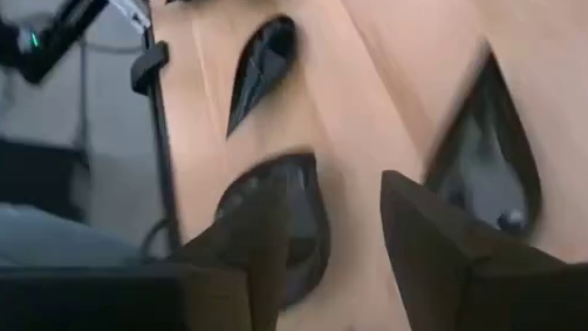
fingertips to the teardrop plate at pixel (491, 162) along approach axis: 0.053 m
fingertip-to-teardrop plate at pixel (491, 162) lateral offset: right by 0.072 m
